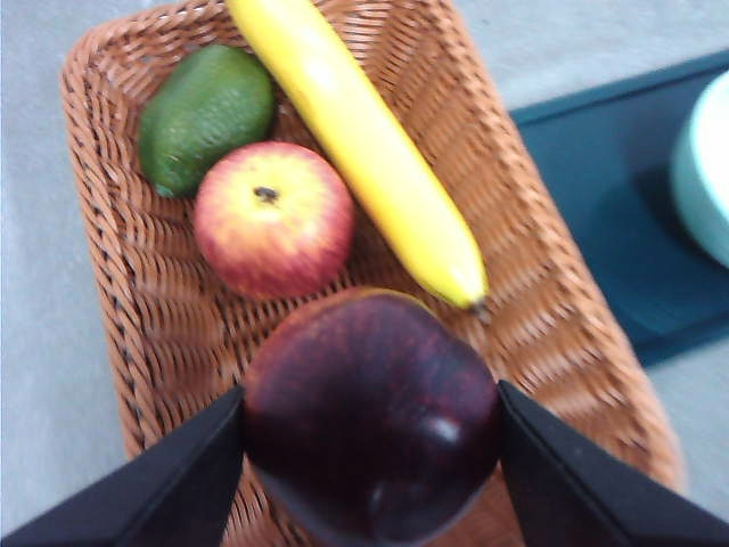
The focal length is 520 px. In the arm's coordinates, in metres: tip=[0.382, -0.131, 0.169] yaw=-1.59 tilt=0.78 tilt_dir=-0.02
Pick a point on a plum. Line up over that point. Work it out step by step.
Plum: at (371, 423)
Going straight down, the gripper lands at: (377, 398)
Error right in the picture ≈ -0.001 m
Error up in the picture ≈ -0.009 m
Picture right, in the arm's axes = (cos(yaw), sin(yaw)) = (cos(-1.59), sin(-1.59)) = (-0.019, -1.000)
Picture up, in the arm's axes = (-sin(yaw), cos(yaw)) = (1.000, -0.019)
Move = error right × picture right + error up × picture up = -0.001 × (-0.019, -1.000) + (-0.009) × (1.000, -0.019) = (-0.009, 0.001) m
New position = tip + move = (0.382, -0.131) + (-0.009, 0.001) = (0.373, -0.130) m
Distance to move = √((-0.009)² + 0.001²) = 0.009 m
Lined up to begin with (within 0.02 m)? 0.009 < 0.02, so yes
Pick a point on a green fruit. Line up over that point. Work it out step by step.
Green fruit: at (205, 115)
Going straight down, the gripper lands at: (377, 398)
Error right in the picture ≈ -0.079 m
Error up in the picture ≈ 0.145 m
Picture right, in the arm's axes = (cos(yaw), sin(yaw)) = (cos(-1.59), sin(-1.59)) = (-0.019, -1.000)
Picture up, in the arm's axes = (-sin(yaw), cos(yaw)) = (1.000, -0.019)
Move = error right × picture right + error up × picture up = -0.079 × (-0.019, -1.000) + 0.145 × (1.000, -0.019) = (0.147, 0.076) m
New position = tip + move = (0.382, -0.131) + (0.147, 0.076) = (0.529, -0.055) m
Distance to move = √(0.147² + 0.076²) = 0.165 m
Lined up to begin with (within 0.02 m)? 0.165 ≥ 0.02, so no
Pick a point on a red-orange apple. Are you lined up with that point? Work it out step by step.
Red-orange apple: at (275, 215)
Going straight down, the gripper lands at: (377, 398)
Error right in the picture ≈ -0.041 m
Error up in the picture ≈ 0.085 m
Picture right, in the arm's axes = (cos(yaw), sin(yaw)) = (cos(-1.59), sin(-1.59)) = (-0.019, -1.000)
Picture up, in the arm's axes = (-sin(yaw), cos(yaw)) = (1.000, -0.019)
Move = error right × picture right + error up × picture up = -0.041 × (-0.019, -1.000) + 0.085 × (1.000, -0.019) = (0.086, 0.039) m
New position = tip + move = (0.382, -0.131) + (0.086, 0.039) = (0.468, -0.092) m
Distance to move = √(0.086² + 0.039²) = 0.094 m
Lined up (within 0.02 m)? 0.094 ≥ 0.02, so no
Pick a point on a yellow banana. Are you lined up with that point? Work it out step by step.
Yellow banana: at (365, 149)
Going straight down, the gripper lands at: (377, 398)
Error right in the picture ≈ -0.005 m
Error up in the picture ≈ 0.133 m
Picture right, in the arm's axes = (cos(yaw), sin(yaw)) = (cos(-1.59), sin(-1.59)) = (-0.019, -1.000)
Picture up, in the arm's axes = (-sin(yaw), cos(yaw)) = (1.000, -0.019)
Move = error right × picture right + error up × picture up = -0.005 × (-0.019, -1.000) + 0.133 × (1.000, -0.019) = (0.133, 0.002) m
New position = tip + move = (0.382, -0.131) + (0.133, 0.002) = (0.515, -0.129) m
Distance to move = √(0.133² + 0.002²) = 0.133 m
Lined up (within 0.02 m)? 0.133 ≥ 0.02, so no
